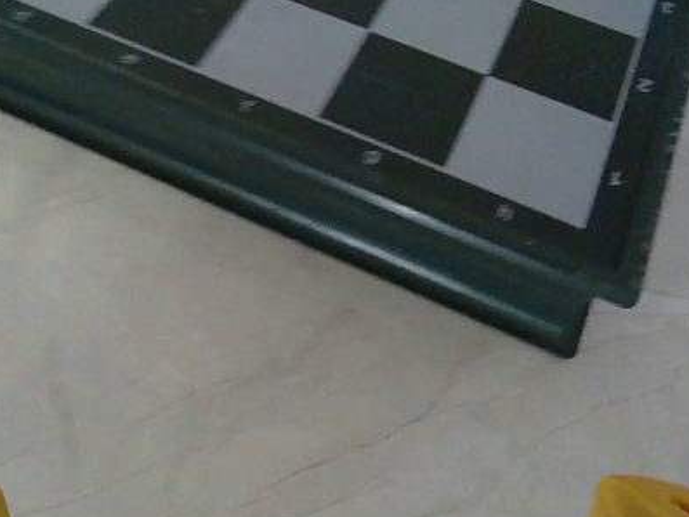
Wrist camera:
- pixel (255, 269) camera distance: 0.219 m
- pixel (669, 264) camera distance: 0.242 m
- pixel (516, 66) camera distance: 0.219 m
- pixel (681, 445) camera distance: 0.211 m
